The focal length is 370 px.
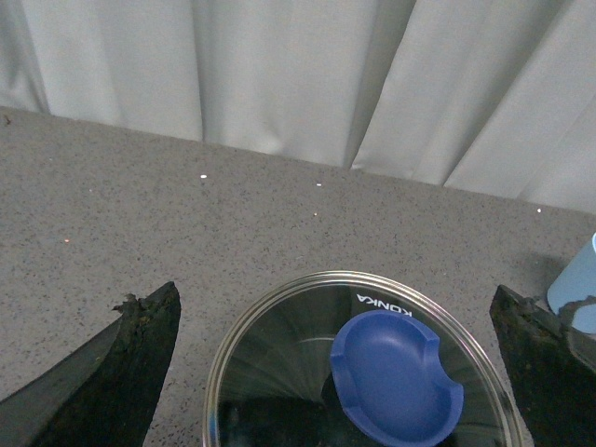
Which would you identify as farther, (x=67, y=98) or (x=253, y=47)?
(x=67, y=98)

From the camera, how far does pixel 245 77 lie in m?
0.418

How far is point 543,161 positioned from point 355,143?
223 mm

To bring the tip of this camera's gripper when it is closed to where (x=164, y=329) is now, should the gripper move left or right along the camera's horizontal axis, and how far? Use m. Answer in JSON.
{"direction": "left", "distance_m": 0.042}

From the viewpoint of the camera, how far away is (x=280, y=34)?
0.372 m

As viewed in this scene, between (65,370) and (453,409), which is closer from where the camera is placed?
(65,370)

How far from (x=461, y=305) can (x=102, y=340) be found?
0.349 m

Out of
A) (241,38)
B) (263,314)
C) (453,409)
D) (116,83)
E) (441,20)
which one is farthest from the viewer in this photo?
(116,83)

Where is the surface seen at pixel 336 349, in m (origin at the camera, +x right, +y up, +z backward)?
(0.017, -0.053, -0.164)

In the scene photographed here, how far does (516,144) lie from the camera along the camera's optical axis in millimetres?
420

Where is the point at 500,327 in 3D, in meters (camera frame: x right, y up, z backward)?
(0.053, -0.025, -0.096)

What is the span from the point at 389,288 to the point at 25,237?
0.331 m

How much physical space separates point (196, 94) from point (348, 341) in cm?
36.5

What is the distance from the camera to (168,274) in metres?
0.337

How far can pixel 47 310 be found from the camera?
297mm

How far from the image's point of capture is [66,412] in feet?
0.194

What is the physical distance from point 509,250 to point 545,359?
38.9 cm

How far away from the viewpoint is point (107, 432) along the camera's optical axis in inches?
2.75

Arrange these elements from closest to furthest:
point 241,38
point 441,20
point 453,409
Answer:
point 453,409 < point 441,20 < point 241,38

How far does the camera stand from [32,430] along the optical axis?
0.056 meters

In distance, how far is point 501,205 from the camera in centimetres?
47.3

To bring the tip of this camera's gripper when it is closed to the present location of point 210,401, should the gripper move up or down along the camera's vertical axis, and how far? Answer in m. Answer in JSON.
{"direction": "down", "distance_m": 0.065}

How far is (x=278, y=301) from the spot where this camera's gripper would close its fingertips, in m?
0.132

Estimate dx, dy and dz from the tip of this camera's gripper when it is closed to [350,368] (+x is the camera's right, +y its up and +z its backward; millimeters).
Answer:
(13, -41, -58)

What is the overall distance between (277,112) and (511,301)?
386 millimetres

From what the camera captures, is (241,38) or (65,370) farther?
(241,38)

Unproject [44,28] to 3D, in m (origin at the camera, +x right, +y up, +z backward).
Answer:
(-0.276, 0.219, -0.402)
